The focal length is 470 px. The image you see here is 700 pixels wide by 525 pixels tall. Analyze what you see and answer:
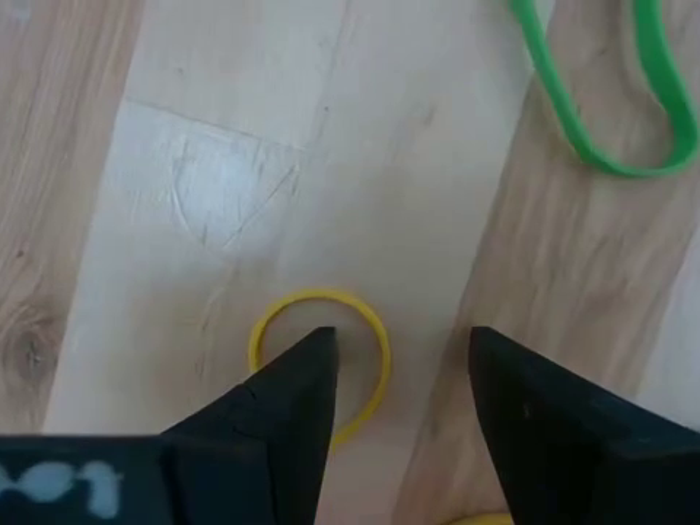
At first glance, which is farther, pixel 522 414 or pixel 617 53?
pixel 617 53

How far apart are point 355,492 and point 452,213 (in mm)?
70

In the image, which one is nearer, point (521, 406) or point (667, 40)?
point (521, 406)

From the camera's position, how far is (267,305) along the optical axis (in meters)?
0.11

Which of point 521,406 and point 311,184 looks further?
point 311,184

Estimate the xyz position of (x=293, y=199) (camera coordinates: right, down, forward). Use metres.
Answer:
(-0.013, -0.014, 0.107)

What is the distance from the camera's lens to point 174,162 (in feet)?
0.35

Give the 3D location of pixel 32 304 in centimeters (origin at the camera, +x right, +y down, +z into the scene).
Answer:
(-7.5, 1.0, 11.3)

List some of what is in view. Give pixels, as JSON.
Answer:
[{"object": "green band", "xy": [613, 101]}, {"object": "yellow band", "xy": [385, 352]}]

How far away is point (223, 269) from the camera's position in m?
0.11

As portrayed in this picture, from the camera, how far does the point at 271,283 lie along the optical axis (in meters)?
0.11

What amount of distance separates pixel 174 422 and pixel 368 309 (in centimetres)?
5.4

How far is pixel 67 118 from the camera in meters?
0.11

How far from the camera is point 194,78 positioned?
0.11 metres

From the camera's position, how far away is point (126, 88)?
107 mm

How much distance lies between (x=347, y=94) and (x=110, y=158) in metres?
0.06

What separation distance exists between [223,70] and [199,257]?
0.139ft

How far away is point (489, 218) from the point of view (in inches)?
4.15
